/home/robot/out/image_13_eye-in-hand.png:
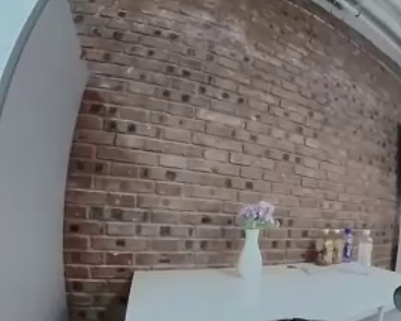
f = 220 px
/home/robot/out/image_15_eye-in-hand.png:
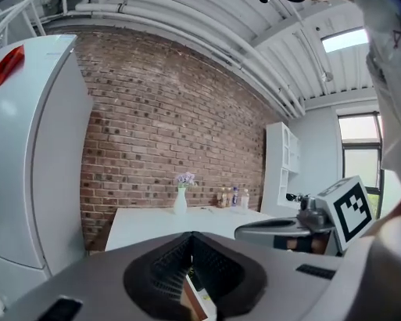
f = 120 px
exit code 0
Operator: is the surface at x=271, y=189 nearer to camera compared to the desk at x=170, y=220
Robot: no
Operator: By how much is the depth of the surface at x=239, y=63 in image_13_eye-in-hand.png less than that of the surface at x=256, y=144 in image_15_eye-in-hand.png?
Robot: 477 mm
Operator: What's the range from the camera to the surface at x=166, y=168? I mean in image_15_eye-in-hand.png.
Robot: 964 mm
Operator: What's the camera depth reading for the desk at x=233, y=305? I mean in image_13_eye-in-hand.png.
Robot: 588 mm
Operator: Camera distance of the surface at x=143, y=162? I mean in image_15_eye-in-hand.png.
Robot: 868 mm
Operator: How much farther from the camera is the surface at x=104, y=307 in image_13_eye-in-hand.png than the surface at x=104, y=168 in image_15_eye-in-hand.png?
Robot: 157 mm
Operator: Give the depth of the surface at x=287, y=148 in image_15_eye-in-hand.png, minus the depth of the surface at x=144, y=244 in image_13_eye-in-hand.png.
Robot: 635 mm
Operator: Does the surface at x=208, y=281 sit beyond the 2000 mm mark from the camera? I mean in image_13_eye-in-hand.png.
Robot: no
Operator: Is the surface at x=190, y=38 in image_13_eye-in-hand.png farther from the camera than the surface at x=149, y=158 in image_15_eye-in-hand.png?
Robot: yes
